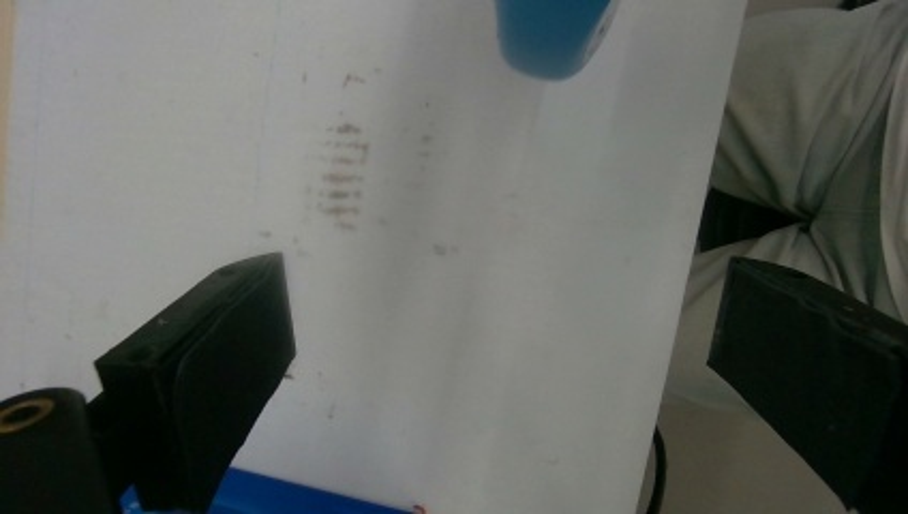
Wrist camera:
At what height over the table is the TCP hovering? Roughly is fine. 20 cm
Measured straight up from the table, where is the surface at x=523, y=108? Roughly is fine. 0 cm
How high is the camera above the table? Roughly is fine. 31 cm
